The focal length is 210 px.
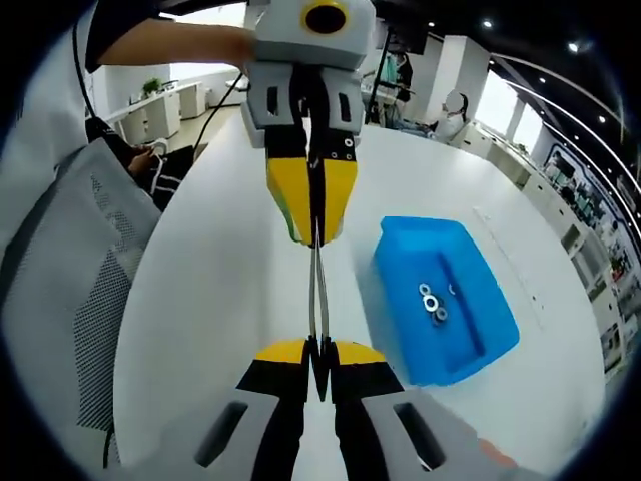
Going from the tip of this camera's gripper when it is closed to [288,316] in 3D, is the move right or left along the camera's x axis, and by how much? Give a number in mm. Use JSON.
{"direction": "left", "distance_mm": 34}

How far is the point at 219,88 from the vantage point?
284.0 centimetres

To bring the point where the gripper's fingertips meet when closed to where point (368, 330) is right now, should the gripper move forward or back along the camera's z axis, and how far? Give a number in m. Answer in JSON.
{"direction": "forward", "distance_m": 0.055}

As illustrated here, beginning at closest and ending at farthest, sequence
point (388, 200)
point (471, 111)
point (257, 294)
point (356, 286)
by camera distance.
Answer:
point (257, 294), point (356, 286), point (388, 200), point (471, 111)

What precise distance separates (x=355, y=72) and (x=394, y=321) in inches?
8.62

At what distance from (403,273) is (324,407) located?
13.1 cm

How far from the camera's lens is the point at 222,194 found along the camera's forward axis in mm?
283

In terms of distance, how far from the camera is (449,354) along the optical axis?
0.539ft

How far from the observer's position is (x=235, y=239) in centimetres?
23.0

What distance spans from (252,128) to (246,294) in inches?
5.71

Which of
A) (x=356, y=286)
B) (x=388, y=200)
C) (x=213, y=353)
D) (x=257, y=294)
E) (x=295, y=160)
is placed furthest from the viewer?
(x=388, y=200)

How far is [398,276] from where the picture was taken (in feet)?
0.602

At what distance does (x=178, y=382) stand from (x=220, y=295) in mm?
96

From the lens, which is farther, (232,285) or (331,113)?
(232,285)

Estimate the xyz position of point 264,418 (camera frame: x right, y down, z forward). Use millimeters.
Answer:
(-17, 51, 45)

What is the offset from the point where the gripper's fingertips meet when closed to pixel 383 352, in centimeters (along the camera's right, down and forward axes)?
(5.0, 3.5, 4.1)

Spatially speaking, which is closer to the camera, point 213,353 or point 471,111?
point 213,353

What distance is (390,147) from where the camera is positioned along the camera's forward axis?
50.8 cm

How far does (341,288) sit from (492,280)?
0.171 meters

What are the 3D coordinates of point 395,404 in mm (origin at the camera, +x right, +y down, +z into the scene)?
(23, 51, 50)

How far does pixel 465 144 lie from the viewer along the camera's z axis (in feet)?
8.060

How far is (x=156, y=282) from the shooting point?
17.4 centimetres

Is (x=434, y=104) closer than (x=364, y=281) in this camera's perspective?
No

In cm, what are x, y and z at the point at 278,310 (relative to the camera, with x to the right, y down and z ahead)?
(-3.9, 6.0, 18.2)

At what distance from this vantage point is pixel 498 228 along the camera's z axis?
0.339m

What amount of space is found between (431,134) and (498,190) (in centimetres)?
146.8

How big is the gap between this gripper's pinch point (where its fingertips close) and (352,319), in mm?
66
